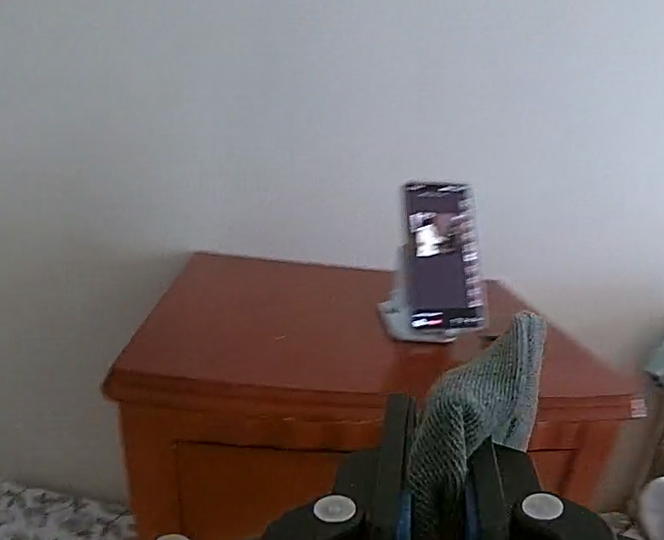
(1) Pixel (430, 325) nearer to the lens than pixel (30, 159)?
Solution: Yep
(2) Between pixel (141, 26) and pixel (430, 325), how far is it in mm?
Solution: 588
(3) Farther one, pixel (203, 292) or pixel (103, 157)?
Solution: pixel (103, 157)
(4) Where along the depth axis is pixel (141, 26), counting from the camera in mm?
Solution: 676
